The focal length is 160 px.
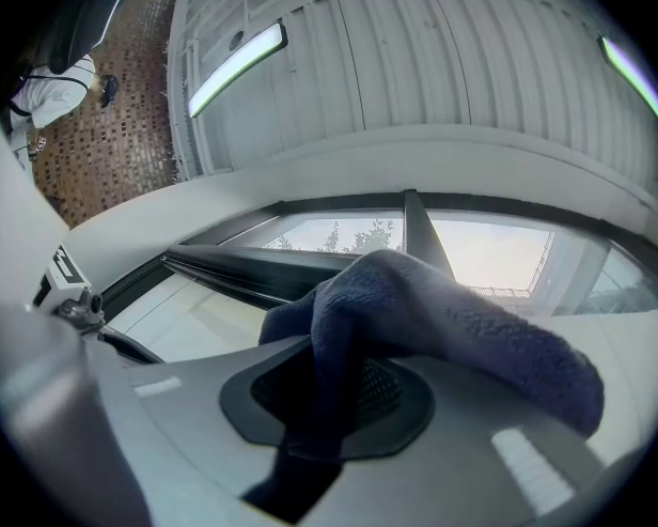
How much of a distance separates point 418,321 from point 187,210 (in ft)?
3.159

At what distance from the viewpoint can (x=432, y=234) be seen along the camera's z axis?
0.863ft

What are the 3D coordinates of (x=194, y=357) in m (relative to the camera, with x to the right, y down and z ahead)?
(-0.233, 0.164, 0.212)

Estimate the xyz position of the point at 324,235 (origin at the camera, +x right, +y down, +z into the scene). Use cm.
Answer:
(-2.6, -14.9, 86.3)

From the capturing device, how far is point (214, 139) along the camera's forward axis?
1.380 meters

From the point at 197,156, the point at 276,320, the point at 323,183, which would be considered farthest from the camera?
the point at 197,156

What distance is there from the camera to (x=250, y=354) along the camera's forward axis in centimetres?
6.7

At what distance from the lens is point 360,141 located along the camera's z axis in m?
0.840

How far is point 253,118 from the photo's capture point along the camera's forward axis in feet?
3.751

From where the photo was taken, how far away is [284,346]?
80 mm

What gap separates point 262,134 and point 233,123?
463 mm

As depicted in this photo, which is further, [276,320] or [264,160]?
[264,160]

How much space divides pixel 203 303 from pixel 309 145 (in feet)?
3.703

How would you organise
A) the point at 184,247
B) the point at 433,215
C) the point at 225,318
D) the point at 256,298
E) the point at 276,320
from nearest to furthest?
the point at 276,320 → the point at 256,298 → the point at 225,318 → the point at 184,247 → the point at 433,215

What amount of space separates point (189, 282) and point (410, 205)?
2.566 feet

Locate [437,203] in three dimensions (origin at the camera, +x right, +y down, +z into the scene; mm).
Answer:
(583, -322, 747)

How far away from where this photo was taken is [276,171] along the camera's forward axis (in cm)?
111.1

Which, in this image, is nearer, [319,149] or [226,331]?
[226,331]

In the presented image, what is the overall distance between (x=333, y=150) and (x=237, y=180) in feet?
2.048

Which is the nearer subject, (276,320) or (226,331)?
(276,320)

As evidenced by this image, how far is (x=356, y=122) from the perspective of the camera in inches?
35.67

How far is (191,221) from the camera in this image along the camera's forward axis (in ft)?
2.149

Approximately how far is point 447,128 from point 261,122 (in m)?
1.491
